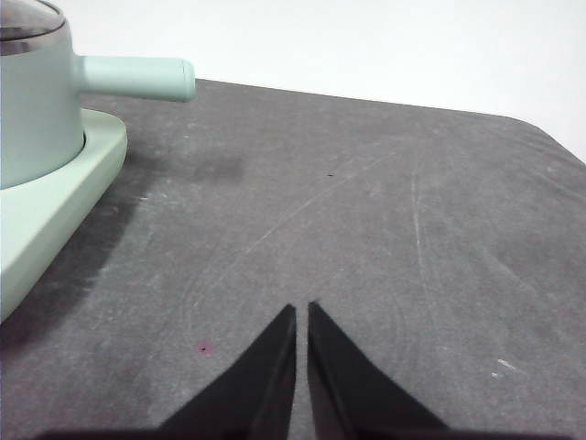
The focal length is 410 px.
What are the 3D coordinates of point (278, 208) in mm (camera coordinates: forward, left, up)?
(387, 20, 9)

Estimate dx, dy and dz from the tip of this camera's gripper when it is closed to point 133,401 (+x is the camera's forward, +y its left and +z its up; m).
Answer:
(0.093, 0.088, -0.066)

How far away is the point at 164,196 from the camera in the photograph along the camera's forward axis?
0.378 meters

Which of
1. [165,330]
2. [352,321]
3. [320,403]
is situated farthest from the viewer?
[352,321]

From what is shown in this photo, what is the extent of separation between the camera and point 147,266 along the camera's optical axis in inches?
11.84

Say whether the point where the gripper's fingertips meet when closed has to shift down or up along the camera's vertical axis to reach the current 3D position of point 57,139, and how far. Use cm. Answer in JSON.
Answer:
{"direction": "up", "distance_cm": 8.3}

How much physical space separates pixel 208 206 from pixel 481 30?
528 millimetres

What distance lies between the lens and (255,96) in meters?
0.641

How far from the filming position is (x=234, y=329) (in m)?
0.264

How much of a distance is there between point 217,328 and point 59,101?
0.603ft

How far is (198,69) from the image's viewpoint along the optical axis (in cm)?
67.8

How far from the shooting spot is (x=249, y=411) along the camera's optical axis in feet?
0.231

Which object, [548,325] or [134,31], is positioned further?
[134,31]

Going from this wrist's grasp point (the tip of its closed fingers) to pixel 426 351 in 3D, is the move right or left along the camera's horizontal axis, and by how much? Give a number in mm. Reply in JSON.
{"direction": "right", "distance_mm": 81}

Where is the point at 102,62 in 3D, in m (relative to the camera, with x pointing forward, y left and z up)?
(0.296, 0.141, 0.111)

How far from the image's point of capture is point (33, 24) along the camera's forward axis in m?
0.248

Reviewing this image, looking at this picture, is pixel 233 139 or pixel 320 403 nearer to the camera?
pixel 320 403

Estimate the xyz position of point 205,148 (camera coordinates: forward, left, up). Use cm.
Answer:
(47.1, 10.8, 7.9)

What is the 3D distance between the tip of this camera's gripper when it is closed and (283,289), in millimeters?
178

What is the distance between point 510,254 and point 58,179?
368mm

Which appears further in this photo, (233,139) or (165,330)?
(233,139)

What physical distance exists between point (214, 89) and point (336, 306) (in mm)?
469

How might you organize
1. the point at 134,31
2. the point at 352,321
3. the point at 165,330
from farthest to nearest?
the point at 134,31
the point at 352,321
the point at 165,330

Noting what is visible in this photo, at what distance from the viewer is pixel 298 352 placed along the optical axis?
10.04 inches

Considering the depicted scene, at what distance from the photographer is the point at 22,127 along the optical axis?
0.835ft

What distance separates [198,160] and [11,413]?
290 millimetres

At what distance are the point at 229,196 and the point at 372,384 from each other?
1.080ft
